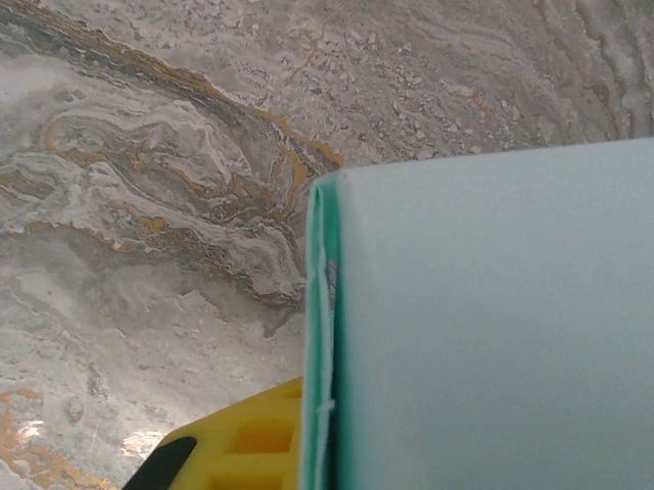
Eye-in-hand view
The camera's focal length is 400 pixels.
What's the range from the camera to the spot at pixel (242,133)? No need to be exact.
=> Somewhere near 133 mm.
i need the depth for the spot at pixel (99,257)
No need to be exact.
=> It's about 123 mm away.
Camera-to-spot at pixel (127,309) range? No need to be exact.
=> Estimated at 126 mm.
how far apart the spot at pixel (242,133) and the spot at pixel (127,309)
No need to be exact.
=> About 68 mm, straight-line.
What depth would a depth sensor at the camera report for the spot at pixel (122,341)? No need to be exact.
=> Depth: 126 mm.
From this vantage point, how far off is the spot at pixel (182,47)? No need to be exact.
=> Around 126 mm.
